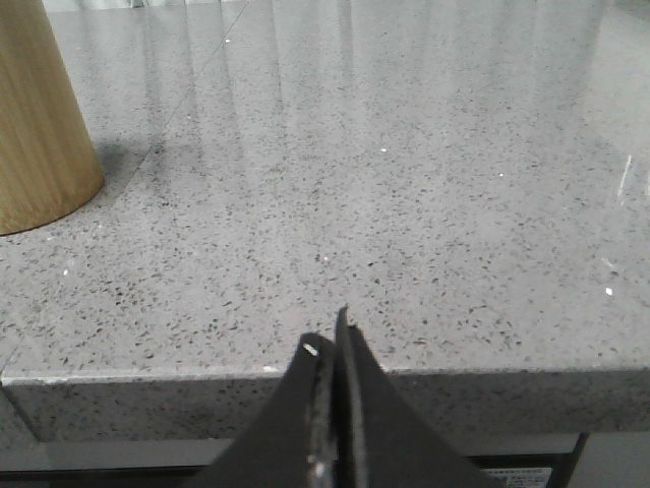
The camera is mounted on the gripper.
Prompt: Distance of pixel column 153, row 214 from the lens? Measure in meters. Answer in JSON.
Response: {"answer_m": 0.259}

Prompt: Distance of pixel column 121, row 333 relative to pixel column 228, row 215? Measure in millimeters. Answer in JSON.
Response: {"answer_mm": 84}

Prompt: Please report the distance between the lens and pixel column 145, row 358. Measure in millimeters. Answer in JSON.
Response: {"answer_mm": 182}

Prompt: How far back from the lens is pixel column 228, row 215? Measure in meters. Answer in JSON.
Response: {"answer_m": 0.254}

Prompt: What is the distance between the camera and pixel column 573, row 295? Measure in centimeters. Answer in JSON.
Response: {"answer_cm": 19.5}

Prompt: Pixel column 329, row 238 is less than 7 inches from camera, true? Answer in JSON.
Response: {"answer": false}

